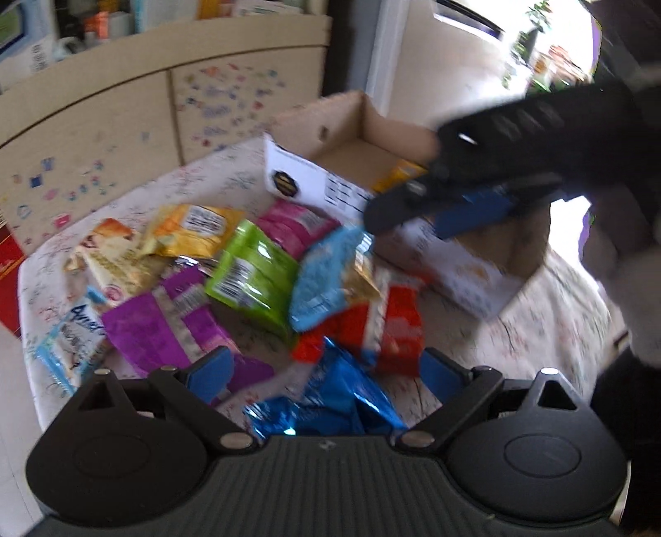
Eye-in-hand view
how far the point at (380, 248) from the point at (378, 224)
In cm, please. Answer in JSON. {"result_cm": 16}
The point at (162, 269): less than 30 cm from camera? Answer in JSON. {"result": true}
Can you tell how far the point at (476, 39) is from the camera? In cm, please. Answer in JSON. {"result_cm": 50}
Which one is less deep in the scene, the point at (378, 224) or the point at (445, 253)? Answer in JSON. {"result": "point at (378, 224)"}
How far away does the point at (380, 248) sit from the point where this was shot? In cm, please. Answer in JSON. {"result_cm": 29}
